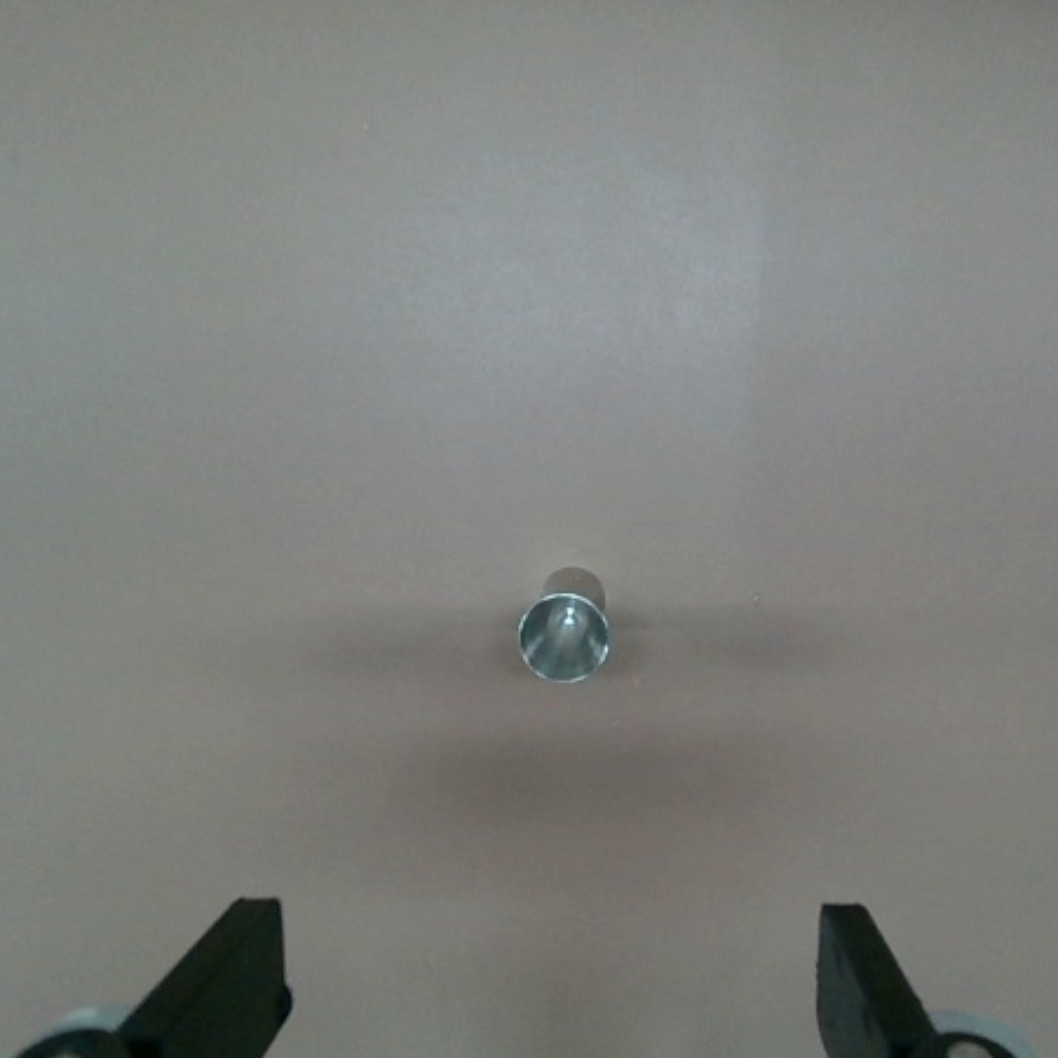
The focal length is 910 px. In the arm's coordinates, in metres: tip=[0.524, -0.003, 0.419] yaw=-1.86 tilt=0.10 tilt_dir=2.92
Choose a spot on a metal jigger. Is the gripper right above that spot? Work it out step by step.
Metal jigger: at (566, 632)
Where the gripper would land: (592, 544)
Gap right in the image ≈ -0.014 m
Gap up in the image ≈ -0.031 m
Image right, in the arm's axes = (cos(yaw), sin(yaw)) = (cos(-1.86), sin(-1.86)) = (-0.285, -0.958)
Image up, in the arm's axes = (-sin(yaw), cos(yaw)) = (0.958, -0.285)
Move = gap right × image right + gap up × image up = -0.014 × (-0.285, -0.958) + (-0.031) × (0.958, -0.285) = (-0.026, 0.022) m
New position = tip + move = (0.524, -0.003) + (-0.026, 0.022) = (0.498, 0.019) m
Length of the move = √((-0.026)² + 0.022²) = 0.034 m
Lined up (within 0.02 m)? 0.034 ≥ 0.02, so no
